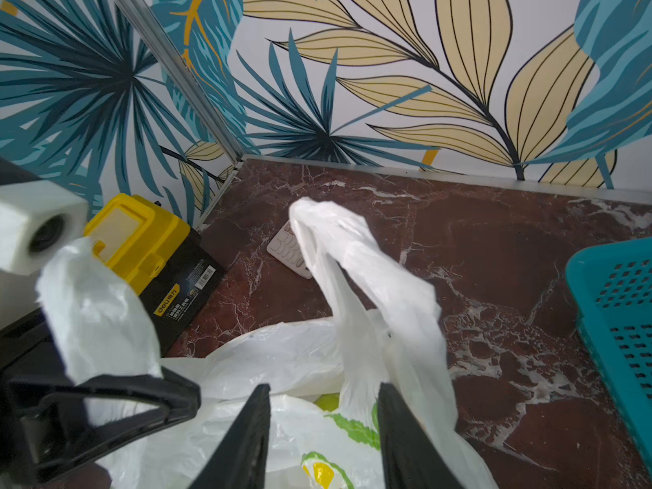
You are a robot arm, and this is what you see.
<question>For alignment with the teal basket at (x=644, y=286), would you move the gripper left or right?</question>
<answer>Right.</answer>
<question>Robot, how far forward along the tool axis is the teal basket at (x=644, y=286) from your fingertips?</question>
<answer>7.0in.</answer>
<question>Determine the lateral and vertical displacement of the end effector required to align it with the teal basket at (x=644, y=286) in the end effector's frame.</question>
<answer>Right 13.3in, down 3.2in.</answer>
